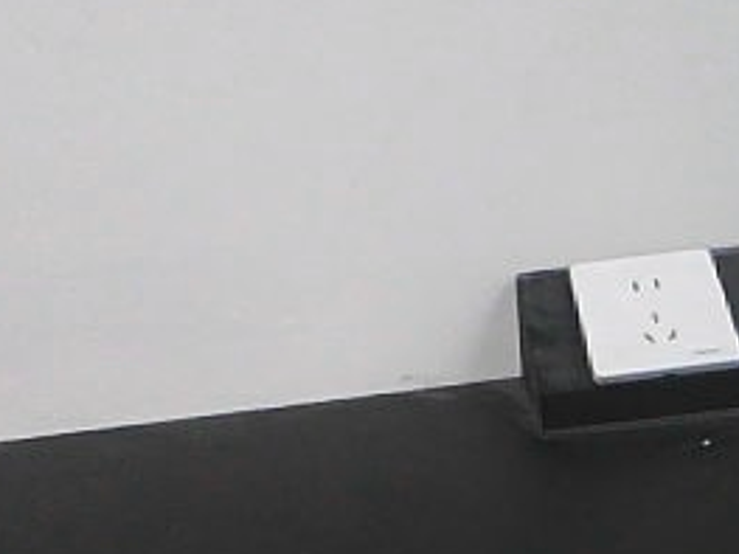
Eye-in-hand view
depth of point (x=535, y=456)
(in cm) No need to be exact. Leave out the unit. 75
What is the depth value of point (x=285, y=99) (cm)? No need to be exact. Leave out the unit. 81
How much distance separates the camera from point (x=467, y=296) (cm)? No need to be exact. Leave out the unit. 85
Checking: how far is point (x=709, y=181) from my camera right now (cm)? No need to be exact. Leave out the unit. 84
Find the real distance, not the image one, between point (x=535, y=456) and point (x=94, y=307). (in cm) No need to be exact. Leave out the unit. 29
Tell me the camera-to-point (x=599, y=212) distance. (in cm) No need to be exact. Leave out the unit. 84
